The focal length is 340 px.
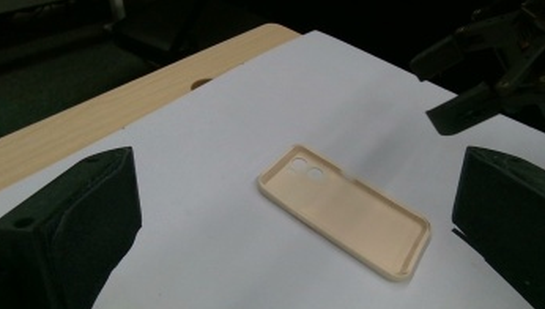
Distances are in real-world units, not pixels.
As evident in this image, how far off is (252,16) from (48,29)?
127.1 centimetres

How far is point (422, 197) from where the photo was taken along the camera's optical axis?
37.0 centimetres

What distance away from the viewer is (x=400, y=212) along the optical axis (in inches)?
13.87

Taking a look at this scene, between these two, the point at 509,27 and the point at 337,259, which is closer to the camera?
the point at 509,27

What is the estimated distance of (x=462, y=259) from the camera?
0.32 meters

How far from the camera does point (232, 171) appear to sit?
368mm

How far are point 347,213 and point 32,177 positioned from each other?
1.035ft

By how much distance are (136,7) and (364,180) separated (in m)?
1.97

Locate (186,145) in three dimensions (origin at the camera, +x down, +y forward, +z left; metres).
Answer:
(-0.010, 0.387, 0.097)

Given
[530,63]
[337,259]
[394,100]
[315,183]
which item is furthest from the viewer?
[394,100]

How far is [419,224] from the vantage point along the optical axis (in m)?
0.34

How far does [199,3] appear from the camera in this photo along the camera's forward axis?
2.634 feet

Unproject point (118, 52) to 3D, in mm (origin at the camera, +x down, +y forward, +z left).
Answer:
(-489, 1654, 738)

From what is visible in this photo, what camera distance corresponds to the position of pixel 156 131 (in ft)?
1.31

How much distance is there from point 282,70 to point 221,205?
260 millimetres

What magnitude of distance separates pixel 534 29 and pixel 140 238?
1.131 feet

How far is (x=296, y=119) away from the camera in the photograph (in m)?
0.44

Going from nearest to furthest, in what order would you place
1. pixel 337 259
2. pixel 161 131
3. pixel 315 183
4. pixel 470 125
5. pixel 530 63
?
pixel 530 63 → pixel 470 125 → pixel 337 259 → pixel 315 183 → pixel 161 131

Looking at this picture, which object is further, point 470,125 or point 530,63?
point 470,125

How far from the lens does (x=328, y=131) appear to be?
43.0 cm

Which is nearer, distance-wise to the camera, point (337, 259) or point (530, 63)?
point (530, 63)

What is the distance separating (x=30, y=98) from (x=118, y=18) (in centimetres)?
54.9

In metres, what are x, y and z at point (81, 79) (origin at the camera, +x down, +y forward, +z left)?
(-0.323, 1.483, 0.827)
